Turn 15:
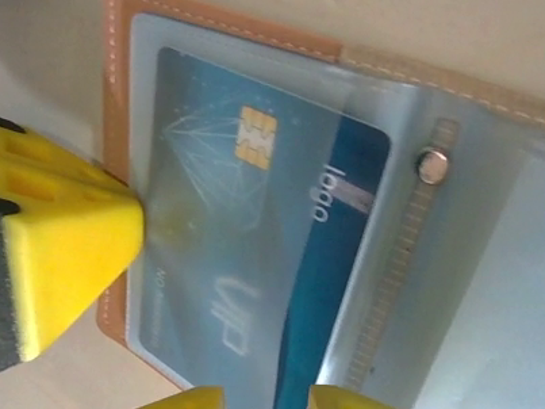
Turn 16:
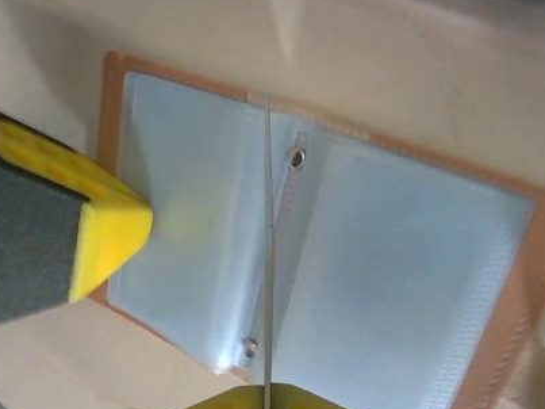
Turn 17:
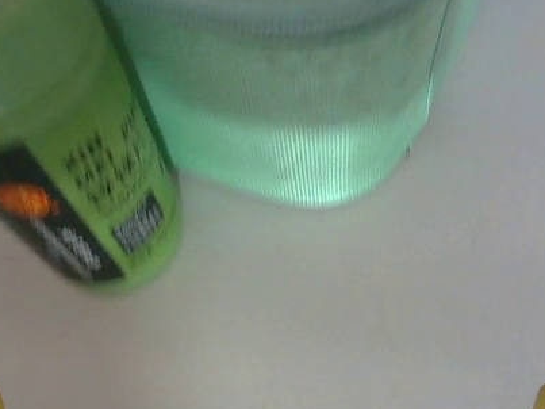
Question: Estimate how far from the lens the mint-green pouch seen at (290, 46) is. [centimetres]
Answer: 12.3cm

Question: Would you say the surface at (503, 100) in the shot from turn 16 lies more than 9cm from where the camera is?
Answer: Yep

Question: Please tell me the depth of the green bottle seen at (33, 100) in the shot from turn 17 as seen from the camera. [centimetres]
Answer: 10.4cm

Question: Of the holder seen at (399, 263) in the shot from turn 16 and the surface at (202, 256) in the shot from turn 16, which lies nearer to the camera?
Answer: The holder seen at (399, 263) in the shot from turn 16

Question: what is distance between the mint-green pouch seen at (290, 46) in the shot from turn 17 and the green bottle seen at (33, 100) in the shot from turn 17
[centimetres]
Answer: 5.7cm

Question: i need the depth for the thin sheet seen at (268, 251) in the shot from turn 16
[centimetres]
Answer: 17.0cm

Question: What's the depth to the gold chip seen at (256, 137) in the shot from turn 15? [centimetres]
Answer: 11.0cm

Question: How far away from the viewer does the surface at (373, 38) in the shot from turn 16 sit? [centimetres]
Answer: 15.0cm

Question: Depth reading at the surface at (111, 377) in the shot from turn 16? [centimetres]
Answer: 24.0cm

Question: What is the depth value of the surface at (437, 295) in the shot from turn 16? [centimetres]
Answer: 14.6cm

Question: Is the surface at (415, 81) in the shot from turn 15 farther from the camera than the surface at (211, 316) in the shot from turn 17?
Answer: Nope

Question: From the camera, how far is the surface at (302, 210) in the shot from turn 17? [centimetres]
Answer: 18.6cm

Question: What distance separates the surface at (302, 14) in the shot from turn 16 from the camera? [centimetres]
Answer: 15.9cm

